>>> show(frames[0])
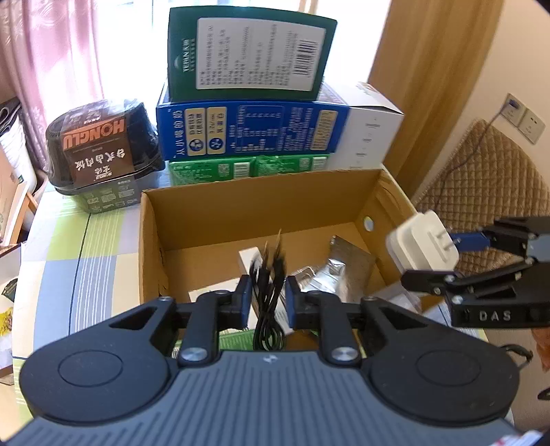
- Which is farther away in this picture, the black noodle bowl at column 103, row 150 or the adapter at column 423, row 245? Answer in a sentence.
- Looking at the black noodle bowl at column 103, row 150 and the adapter at column 423, row 245, the one further back is the black noodle bowl.
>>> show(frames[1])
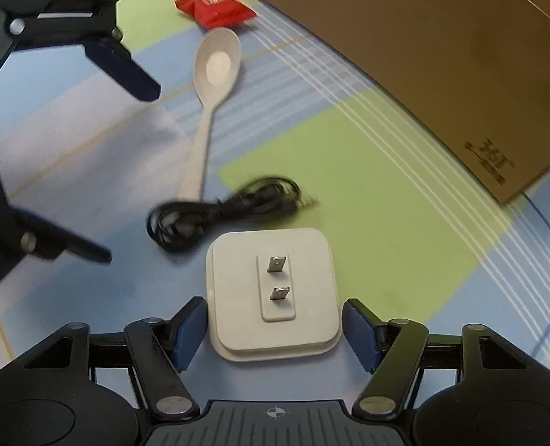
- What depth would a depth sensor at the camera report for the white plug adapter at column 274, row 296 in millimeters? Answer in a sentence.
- From the lens, the white plug adapter at column 274, row 296 is about 134mm away.
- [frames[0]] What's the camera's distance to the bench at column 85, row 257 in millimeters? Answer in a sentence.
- The camera sees the bench at column 85, row 257 at a depth of 328mm.
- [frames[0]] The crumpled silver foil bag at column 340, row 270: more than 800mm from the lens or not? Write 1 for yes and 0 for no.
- 0
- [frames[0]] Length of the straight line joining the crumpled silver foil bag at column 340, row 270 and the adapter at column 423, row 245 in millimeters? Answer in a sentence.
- In the real scene, the crumpled silver foil bag at column 340, row 270 and the adapter at column 423, row 245 are separated by 189mm, point to point.
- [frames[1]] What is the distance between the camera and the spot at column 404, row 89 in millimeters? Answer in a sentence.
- The camera is separated from the spot at column 404, row 89 by 221mm.
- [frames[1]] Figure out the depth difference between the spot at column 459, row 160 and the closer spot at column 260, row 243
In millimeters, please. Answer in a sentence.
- The front-to-back separation from the spot at column 260, row 243 back to the spot at column 459, row 160 is 74mm.
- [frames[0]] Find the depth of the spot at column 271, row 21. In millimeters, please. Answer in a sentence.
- Relative to the camera, the spot at column 271, row 21 sits at a depth of 227mm.
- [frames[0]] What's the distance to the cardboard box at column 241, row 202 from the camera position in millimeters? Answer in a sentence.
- The range from the camera to the cardboard box at column 241, row 202 is 327mm.
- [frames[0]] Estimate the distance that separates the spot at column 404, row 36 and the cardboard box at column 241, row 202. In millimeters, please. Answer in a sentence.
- Measured point to point, the spot at column 404, row 36 and the cardboard box at column 241, row 202 are 567mm apart.
